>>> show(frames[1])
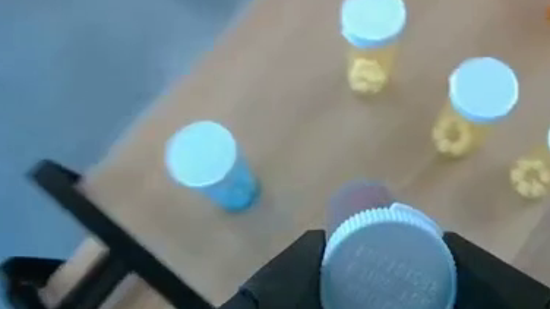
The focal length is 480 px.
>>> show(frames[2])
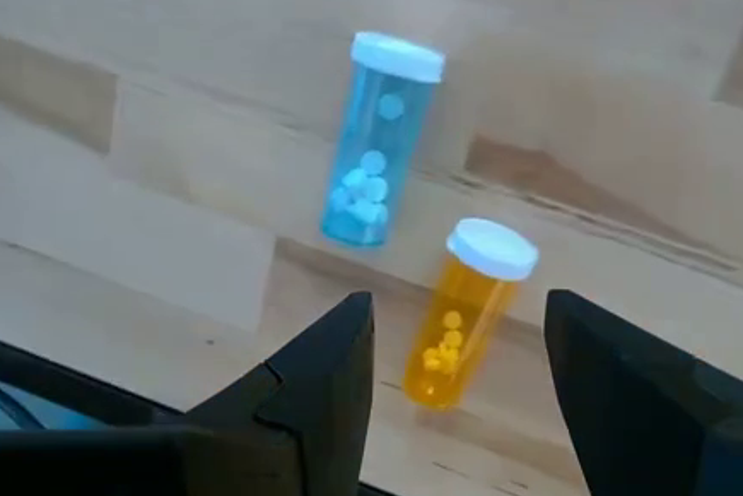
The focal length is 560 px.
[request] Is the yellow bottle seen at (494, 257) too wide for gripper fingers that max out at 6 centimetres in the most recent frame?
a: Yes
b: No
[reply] b
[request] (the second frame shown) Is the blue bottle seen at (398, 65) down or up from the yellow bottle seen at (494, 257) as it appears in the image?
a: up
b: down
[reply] a
